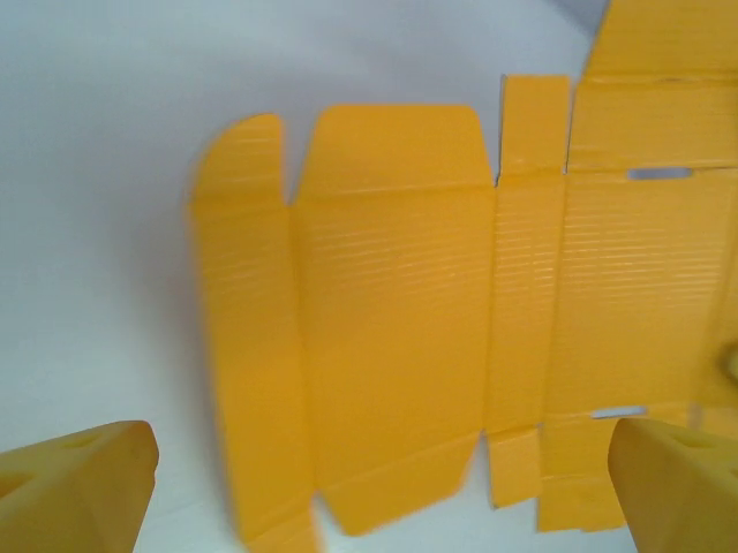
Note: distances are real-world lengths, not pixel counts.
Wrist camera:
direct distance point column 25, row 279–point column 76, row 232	25 mm
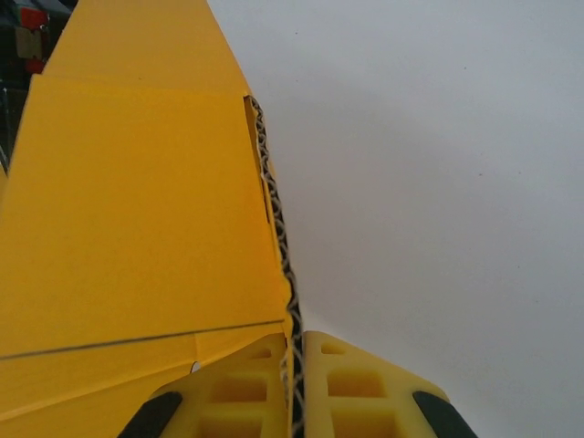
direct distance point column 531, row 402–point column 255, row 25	396 mm
